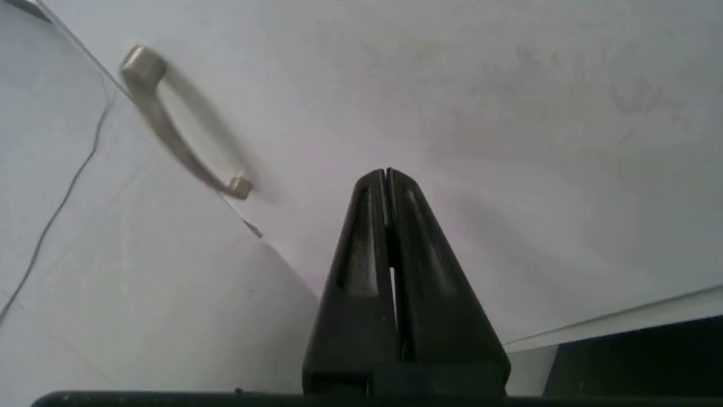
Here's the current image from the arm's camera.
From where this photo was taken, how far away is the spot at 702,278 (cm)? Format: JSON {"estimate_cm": 18.4}
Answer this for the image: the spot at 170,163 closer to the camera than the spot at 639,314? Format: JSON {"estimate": false}
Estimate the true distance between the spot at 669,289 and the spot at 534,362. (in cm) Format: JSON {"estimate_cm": 61.9}
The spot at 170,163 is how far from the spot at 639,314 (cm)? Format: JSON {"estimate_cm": 110.7}
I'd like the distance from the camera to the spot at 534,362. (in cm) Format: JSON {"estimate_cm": 73.0}
